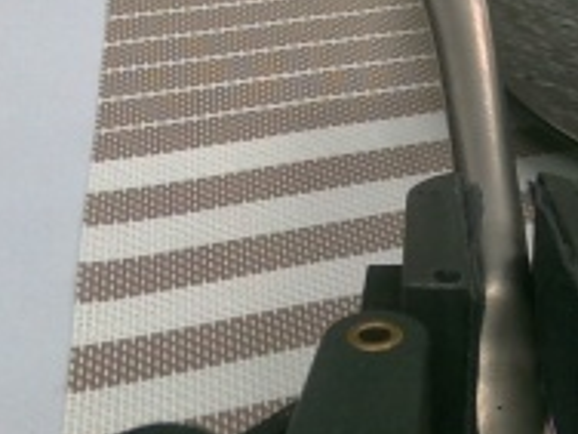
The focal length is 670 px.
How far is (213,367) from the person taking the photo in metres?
0.163

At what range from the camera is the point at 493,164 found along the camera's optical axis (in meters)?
0.098

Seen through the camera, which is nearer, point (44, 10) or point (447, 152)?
point (447, 152)

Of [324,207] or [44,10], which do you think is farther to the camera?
[44,10]

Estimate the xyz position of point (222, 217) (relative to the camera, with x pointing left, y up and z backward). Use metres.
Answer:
(0.016, 0.000, -0.186)

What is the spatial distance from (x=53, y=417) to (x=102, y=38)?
0.126 meters

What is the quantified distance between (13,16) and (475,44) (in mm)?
182

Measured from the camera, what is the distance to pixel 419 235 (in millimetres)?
84

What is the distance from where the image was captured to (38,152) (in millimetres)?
209

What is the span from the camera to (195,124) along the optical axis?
20.7 cm

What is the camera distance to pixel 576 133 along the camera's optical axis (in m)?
0.158

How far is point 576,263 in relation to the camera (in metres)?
0.075

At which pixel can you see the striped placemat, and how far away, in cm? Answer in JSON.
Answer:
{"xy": [241, 133], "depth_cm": 20.3}

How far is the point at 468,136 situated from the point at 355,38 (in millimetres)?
126

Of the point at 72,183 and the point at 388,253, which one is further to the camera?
the point at 72,183

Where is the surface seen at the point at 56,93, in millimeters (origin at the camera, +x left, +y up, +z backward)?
(69, 38, -222)

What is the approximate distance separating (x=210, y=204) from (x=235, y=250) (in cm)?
1.7

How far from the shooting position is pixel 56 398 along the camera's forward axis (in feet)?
0.540
